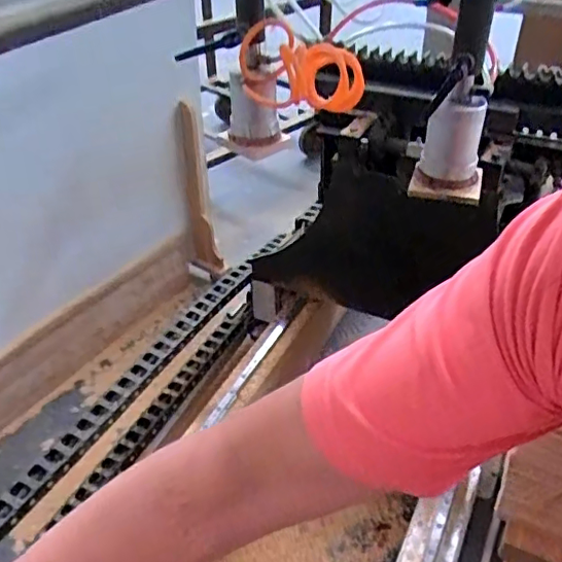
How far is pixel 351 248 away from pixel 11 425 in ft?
3.47

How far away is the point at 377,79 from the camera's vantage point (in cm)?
138.8

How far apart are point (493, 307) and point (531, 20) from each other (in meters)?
1.23

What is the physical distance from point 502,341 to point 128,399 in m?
1.19

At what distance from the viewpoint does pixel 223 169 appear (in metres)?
2.58

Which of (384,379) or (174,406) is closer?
(384,379)

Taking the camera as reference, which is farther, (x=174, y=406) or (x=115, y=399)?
(x=174, y=406)

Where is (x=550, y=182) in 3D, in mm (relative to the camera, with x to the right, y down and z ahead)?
(615, -225, 1351)

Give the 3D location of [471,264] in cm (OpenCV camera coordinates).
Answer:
(9.9, -0.9, 30.7)

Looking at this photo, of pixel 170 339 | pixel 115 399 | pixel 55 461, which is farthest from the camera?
pixel 170 339

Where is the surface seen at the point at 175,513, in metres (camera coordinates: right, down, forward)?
(-0.061, 0.135, 0.343)

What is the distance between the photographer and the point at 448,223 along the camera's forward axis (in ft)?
5.45

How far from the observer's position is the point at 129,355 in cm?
189.0

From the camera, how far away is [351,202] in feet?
5.20

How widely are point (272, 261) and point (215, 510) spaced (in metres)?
1.38

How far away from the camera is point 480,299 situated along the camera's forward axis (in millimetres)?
274

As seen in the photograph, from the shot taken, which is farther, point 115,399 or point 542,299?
point 115,399

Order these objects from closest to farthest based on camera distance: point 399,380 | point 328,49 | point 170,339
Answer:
point 399,380, point 328,49, point 170,339

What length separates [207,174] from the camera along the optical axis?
2527 millimetres

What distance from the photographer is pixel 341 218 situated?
163.5 cm

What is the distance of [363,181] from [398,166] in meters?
0.10

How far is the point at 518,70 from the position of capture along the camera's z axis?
1305mm

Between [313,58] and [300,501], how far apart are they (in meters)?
0.68
